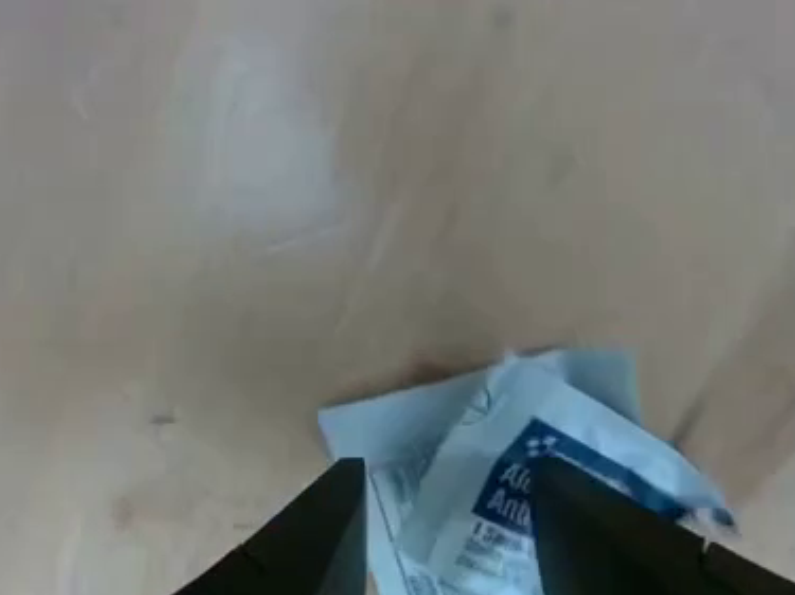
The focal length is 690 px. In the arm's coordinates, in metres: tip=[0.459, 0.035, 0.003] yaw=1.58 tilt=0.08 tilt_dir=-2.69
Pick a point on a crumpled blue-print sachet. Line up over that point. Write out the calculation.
Crumpled blue-print sachet: at (471, 479)
Spot straight below the gripper: (464, 492)
Error right in the image ~ 0.001 m
Error up in the image ~ 0.002 m
Image right, in the arm's axes = (cos(yaw), sin(yaw)) = (cos(1.58), sin(1.58)) = (-0.009, 1.000)
Image up, in the arm's axes = (-sin(yaw), cos(yaw)) = (-1.000, -0.009)
Move = error right * image right + error up * image up = 0.001 * (-0.009, 1.000) + 0.002 * (-1.000, -0.009) = (-0.002, 0.001) m
Goal = tip + move = (0.459, 0.035) + (-0.002, 0.001) = (0.457, 0.036) m
Length of the move = sqrt((-0.002)**2 + 0.001**2) = 0.002 m
Lined up before the move (within 0.02 m)? 0.002 < 0.02, so yes
